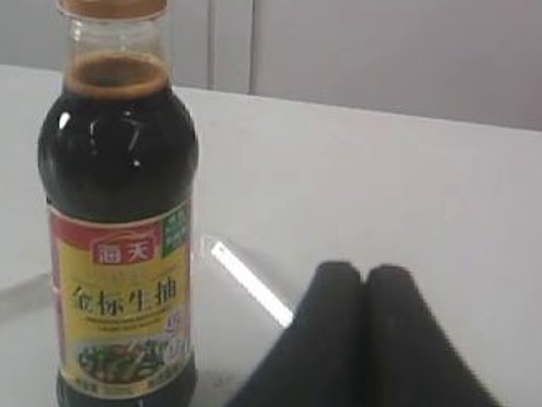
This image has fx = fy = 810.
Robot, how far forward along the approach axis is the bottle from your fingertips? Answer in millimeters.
203 mm.
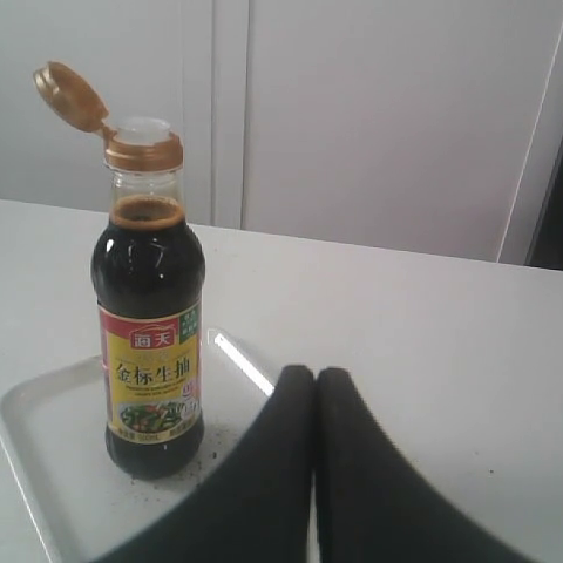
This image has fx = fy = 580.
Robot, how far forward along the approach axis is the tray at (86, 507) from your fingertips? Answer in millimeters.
196 mm.
